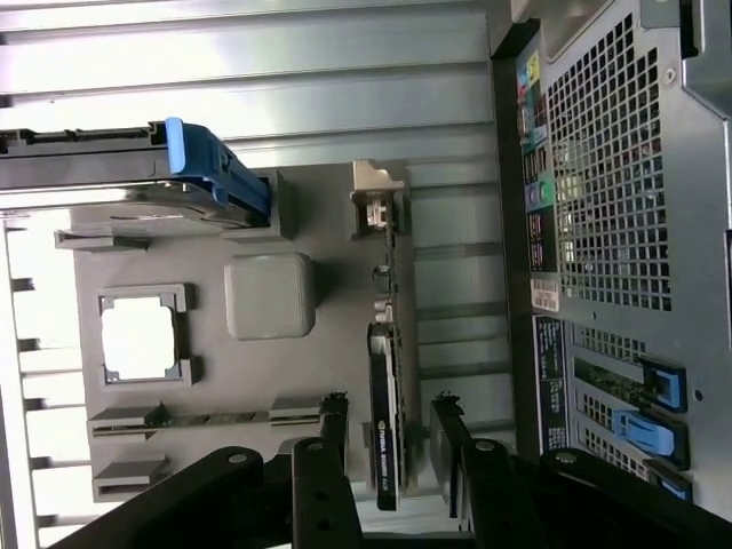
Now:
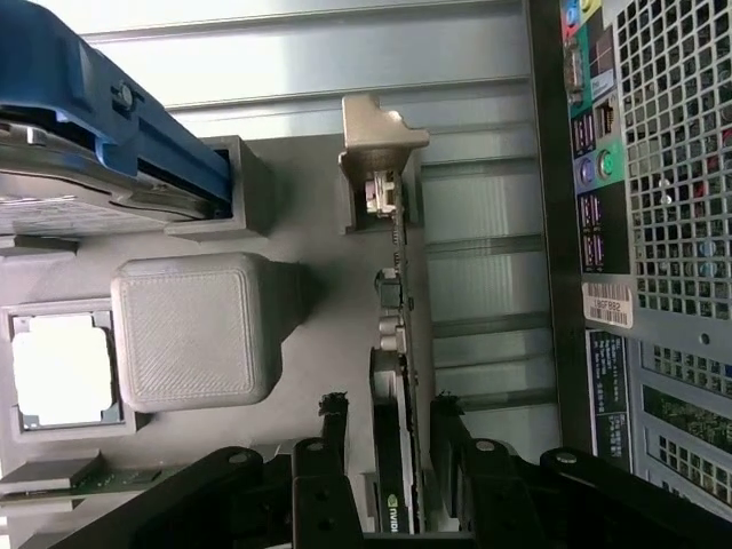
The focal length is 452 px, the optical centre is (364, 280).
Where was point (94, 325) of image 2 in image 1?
[161, 304]
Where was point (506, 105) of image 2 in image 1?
[476, 142]
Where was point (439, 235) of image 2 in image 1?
[423, 241]
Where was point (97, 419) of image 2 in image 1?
[162, 375]
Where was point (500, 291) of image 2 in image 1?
[469, 284]
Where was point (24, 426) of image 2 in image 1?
[108, 379]
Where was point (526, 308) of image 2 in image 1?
[488, 298]
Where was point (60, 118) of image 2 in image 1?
[204, 179]
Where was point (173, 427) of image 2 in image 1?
[218, 384]
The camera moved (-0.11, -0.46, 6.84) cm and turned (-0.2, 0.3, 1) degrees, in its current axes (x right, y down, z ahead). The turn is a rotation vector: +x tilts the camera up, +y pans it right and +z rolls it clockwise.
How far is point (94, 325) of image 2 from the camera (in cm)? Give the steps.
In image 1: (161, 304)
Lens distortion: small
Corrected for the turn = (161, 304) rotated by (0.2, -0.3, -1) degrees = (159, 306)
Disparity in x = 159 − 94 = 65 px
Pixels from centre = 159 − 364 = -205 px
Depth = (focal length × move right − pixels from centre × move ahead) ÷ disparity = (452 × (-0.11) − (-205) × 6.84) ÷ 65 = (-49.72 − (-1402.2)) ÷ 65 = 1352.48 ÷ 65 = 20.8 cm
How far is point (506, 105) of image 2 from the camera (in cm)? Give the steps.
In image 1: (476, 142)
Lens distortion: small
Corrected for the turn = (476, 142) rotated by (0.2, -0.3, -1) degrees = (471, 139)
Disparity in x = 471 − 506 = -35 px
Pixels from centre = 471 − 364 = 107 px
Depth = (focal length × move right − pixels from centre × move ahead) ÷ disparity = (452 × (-0.11) − 107 × 6.84) ÷ (-35) = (-49.72 − 731.88) ÷ (-35) = -781.6 ÷ (-35) = 22.3 cm
